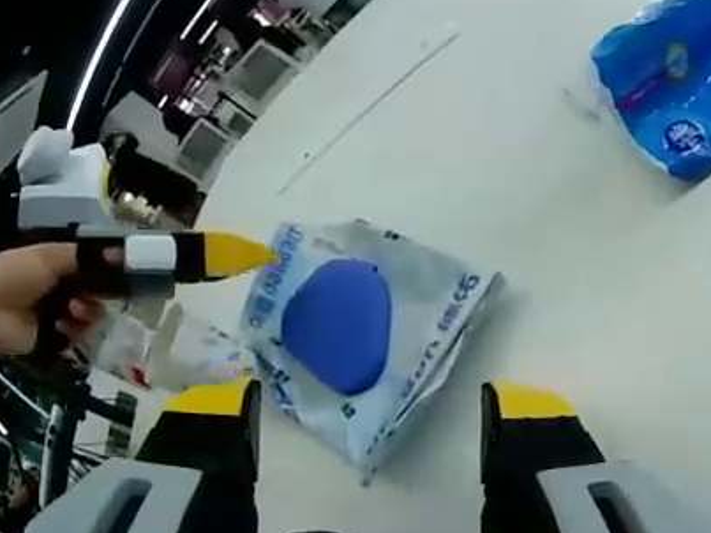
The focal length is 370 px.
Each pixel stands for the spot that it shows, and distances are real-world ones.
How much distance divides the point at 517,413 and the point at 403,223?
16.7 centimetres

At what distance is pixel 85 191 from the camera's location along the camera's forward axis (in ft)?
0.63

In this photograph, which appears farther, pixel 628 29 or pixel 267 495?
pixel 267 495

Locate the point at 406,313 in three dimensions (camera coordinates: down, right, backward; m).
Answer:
(0.024, 0.026, -0.192)

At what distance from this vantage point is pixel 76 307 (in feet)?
0.66

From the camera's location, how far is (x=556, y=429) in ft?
0.25

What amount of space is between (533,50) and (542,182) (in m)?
0.12

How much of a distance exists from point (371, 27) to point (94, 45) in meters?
4.14

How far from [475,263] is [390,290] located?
5.2 cm

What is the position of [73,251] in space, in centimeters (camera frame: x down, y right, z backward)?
(-0.3, -17.9, -18.7)

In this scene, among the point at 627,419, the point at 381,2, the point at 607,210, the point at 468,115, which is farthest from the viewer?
the point at 381,2

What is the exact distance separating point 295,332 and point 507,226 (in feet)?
0.50

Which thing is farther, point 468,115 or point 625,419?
point 468,115

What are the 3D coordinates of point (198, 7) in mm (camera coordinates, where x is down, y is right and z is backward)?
(-3706, -2375, -4152)

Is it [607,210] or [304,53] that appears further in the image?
[304,53]

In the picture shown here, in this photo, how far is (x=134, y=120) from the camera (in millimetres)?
4544

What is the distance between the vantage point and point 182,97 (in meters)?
3.00

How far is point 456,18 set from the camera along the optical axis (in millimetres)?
334

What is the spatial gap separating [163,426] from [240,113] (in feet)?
11.94

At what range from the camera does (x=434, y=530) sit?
0.399 feet

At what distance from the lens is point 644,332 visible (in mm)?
99

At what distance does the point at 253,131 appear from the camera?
37.88 inches

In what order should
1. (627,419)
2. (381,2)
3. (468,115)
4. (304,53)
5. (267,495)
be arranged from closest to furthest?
(627,419), (267,495), (468,115), (381,2), (304,53)
